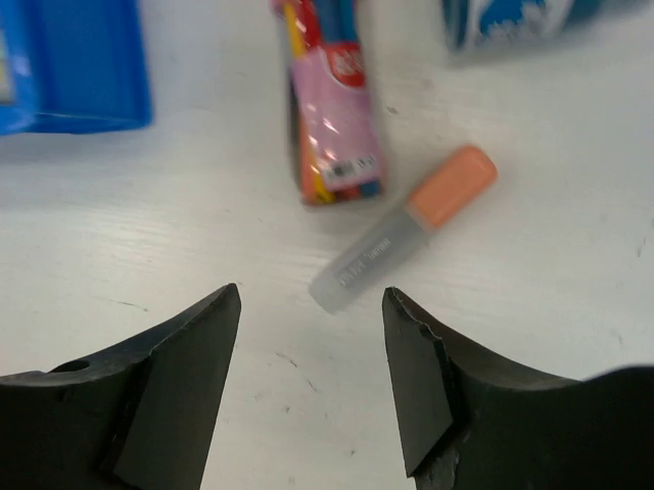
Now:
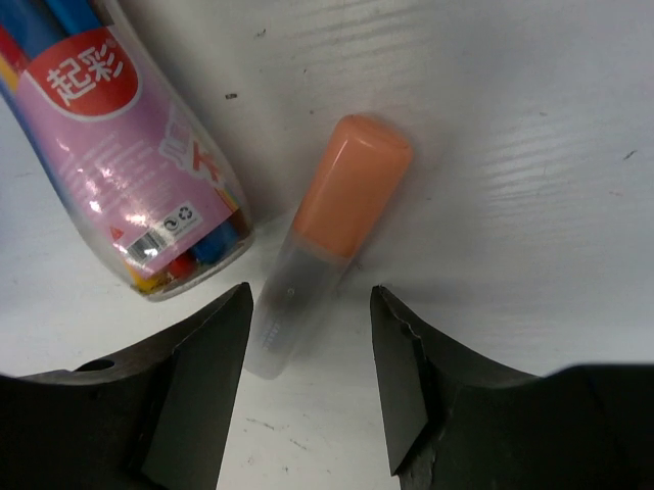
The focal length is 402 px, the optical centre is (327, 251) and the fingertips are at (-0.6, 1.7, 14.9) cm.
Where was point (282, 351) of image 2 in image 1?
[353, 290]
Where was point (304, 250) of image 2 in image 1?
[410, 215]
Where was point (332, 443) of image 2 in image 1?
[342, 388]
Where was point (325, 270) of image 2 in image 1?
[416, 233]
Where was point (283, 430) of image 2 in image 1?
[304, 369]
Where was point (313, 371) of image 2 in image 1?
[357, 318]
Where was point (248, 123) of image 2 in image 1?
[397, 130]
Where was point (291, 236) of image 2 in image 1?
[402, 205]
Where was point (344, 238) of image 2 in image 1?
[440, 214]
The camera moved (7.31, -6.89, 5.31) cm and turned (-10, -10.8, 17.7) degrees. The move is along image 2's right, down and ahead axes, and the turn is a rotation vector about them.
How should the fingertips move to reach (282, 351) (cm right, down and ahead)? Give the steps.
Same point in image 1: (353, 290)
Lens distortion: small
Corrected for the turn = (353, 290) rotated by (10, 10.8, -17.7) degrees = (430, 199)
Disparity in y = 199 - 351 = -152 px
Pixels from centre = 199 - 251 = -52 px
Depth = (focal length · move down - pixels from centre · move ahead) / disparity = (402 · (-6.89) - (-52) · 5.31) / (-152) = (-2769.78 - (-276.12)) / (-152) = -2493.66 / (-152) = 16.4 cm
Right of the camera = (x - centre x) · depth / focal length = (282 - 327) · 16.4 / 402 = -1.8 cm
Down from the camera = (y - centre y) · depth / focal length = (351 - 251) · 16.4 / 402 = 4.1 cm
From the fingertips = (right, down, depth) - fingertips = (-1.8, 4.1, 16.4) - (-0.6, 1.7, 14.9) = (-1.2, 2.4, 1.5) cm
Would closing now pinch that exact spot? no
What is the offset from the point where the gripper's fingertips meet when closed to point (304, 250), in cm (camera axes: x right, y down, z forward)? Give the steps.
Same point in image 1: (410, 215)
Lens distortion: small
Corrected for the turn = (410, 215) rotated by (10, 10.8, -17.7) degrees = (469, 100)
Disparity in x = 469 - 304 = 165 px
Pixels from centre = 469 - 327 = 142 px
Depth = (focal length · move right - pixels from centre · move ahead) / disparity = (402 · 7.31 - 142 · 5.31) / 165 = (2938.62 - 754.02) / 165 = 2184.6 / 165 = 13.2 cm
Right of the camera = (x - centre x) · depth / focal length = (304 - 327) · 13.2 / 402 = -0.8 cm
Down from the camera = (y - centre y) · depth / focal length = (250 - 251) · 13.2 / 402 = 0.0 cm
From the fingertips = (right, down, depth) - fingertips = (-0.8, 0.0, 13.2) - (-0.6, 1.7, 14.9) = (-0.2, -1.7, -1.7) cm
Would closing now pinch that exact spot? no
